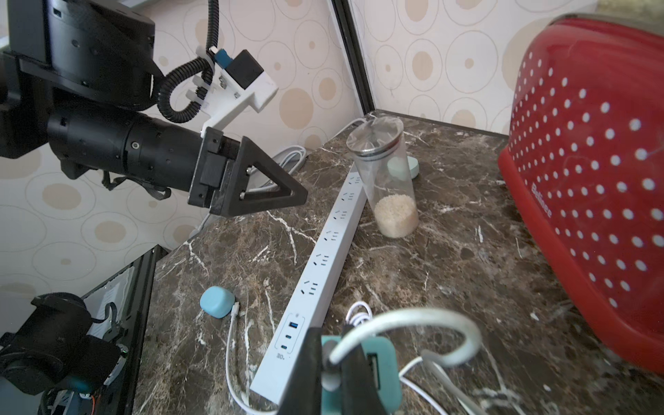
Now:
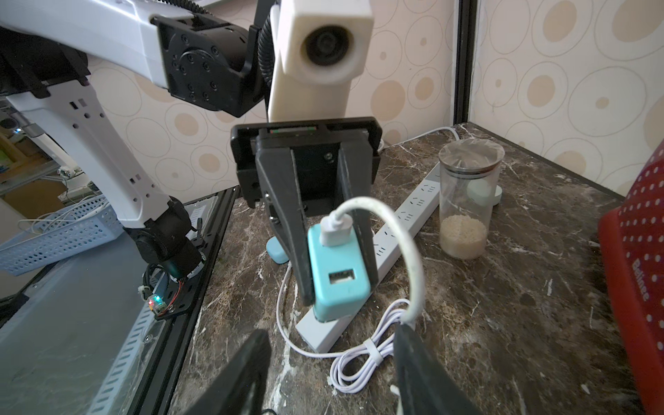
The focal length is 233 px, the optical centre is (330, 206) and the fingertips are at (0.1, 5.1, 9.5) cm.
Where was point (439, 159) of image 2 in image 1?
[349, 148]
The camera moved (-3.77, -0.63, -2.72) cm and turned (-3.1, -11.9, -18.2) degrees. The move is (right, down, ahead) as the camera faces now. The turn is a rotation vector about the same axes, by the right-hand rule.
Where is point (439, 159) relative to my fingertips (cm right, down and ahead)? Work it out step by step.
Same point in image 1: (349, 148)
Lens distortion: small, but non-square pixels can throw off triangulation
Depth: about 29.2 cm
Right of the camera: about 13.7 cm
Down from the camera: about -5.5 cm
From the fingertips = (right, down, depth) - fingertips = (13.7, -5.5, 29.2) - (0.1, 5.1, 9.5) = (13.6, -10.6, 19.7) cm
Between the fingers? no
